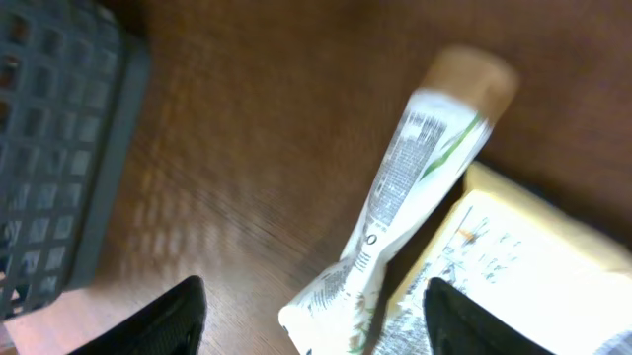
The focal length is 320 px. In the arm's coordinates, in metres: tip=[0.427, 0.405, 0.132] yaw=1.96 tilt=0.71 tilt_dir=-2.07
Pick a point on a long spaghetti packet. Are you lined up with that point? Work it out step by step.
Long spaghetti packet: pixel (461, 98)
Spot straight below the gripper: (396, 254)
Gap right in the image ≈ 0.036 m
Gap up in the image ≈ 0.083 m
Image right, in the arm's axes = (cos(yaw), sin(yaw)) = (cos(1.96), sin(1.96)) = (-0.379, 0.925)
Image up, in the arm's axes = (-sin(yaw), cos(yaw)) = (-0.925, -0.379)
Move = gap right × image right + gap up × image up = 0.036 × (-0.379, 0.925) + 0.083 × (-0.925, -0.379) = (-0.090, 0.002) m
Target = tip + move = (0.427, 0.405) + (-0.090, 0.002) = (0.337, 0.407) m
Distance to move = √((-0.090)² + 0.002²) = 0.090 m
Lined up (within 0.02 m)? 0.090 ≥ 0.02, so no
